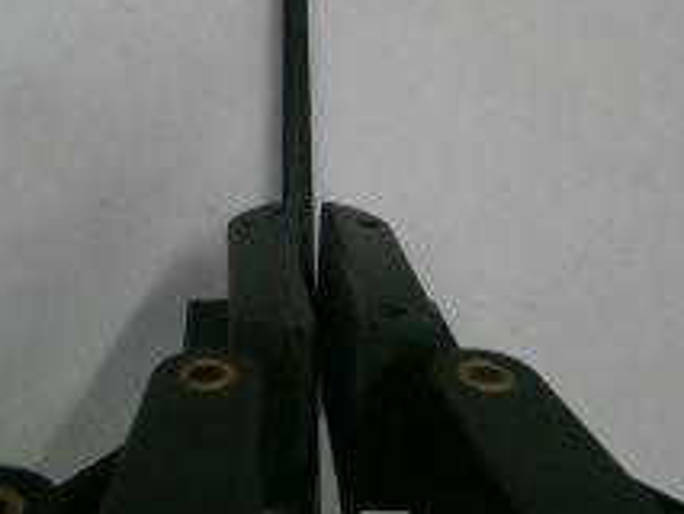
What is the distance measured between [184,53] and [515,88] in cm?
6.5

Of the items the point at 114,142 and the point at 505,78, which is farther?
the point at 505,78

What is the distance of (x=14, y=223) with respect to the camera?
11.2 cm

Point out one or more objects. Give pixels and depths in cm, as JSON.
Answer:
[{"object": "stick", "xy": [293, 43], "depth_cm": 13.3}]

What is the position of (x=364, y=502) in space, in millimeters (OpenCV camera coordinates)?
(2, 28, 81)

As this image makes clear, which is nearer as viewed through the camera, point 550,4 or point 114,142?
point 114,142

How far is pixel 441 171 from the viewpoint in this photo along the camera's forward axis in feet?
0.43

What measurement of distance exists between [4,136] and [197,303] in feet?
0.19

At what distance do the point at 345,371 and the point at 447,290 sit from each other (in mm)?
46

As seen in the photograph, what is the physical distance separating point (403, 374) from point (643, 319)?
0.225 feet

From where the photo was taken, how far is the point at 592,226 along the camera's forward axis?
134 mm

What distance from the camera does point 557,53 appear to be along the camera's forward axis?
146mm

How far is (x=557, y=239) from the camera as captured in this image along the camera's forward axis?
131mm

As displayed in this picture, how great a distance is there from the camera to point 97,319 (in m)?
0.11

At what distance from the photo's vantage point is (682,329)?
5.13 inches

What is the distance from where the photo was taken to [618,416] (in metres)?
0.12

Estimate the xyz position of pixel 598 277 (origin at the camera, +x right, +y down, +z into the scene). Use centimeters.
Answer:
(4.4, 0.3, 13.0)

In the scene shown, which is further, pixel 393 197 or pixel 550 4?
pixel 550 4
